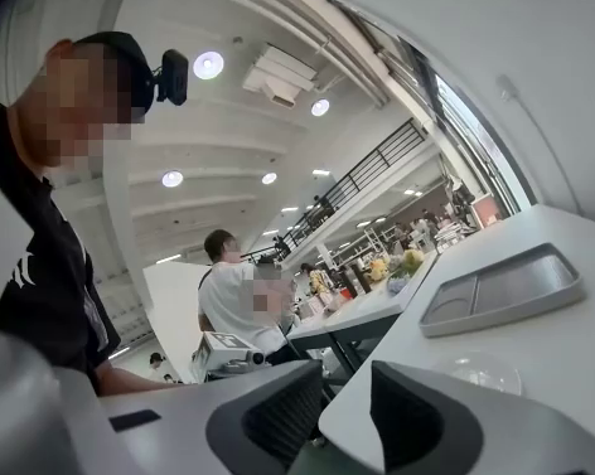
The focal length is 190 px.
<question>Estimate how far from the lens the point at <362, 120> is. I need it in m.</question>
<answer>Roughly 5.066 m.</answer>
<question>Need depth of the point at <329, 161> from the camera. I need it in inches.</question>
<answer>Somewhere near 229.2 in.</answer>
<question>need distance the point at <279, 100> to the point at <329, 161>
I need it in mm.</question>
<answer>Approximately 2570 mm.</answer>
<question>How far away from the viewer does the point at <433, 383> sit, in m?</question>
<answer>Roughly 0.049 m.</answer>
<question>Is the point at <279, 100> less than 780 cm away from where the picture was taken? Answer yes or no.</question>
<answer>yes</answer>
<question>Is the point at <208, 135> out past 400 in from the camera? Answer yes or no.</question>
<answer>no</answer>
